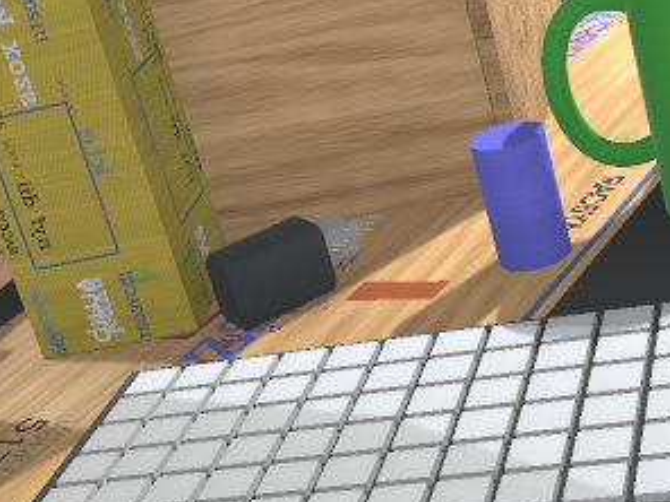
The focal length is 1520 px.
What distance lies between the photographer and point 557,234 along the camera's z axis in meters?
0.583

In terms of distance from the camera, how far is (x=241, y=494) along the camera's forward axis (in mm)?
451

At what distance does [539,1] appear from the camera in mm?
799

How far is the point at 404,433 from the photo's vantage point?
458 mm

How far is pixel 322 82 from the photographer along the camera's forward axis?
67.0cm

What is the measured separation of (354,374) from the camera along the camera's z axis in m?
0.504

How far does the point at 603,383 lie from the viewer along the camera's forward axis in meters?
0.452

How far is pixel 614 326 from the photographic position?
1.588ft
